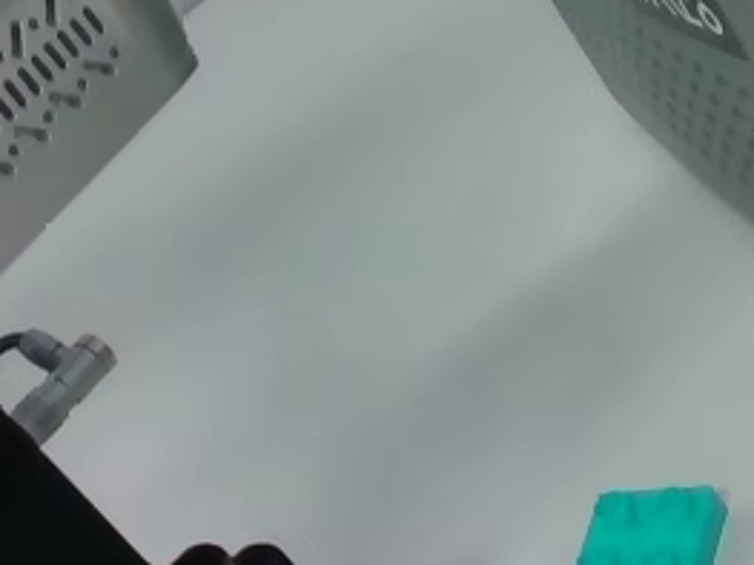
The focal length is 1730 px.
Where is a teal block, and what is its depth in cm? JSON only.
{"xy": [652, 543], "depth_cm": 40.3}
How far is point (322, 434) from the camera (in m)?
0.521
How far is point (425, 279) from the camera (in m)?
0.552
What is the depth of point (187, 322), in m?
0.612
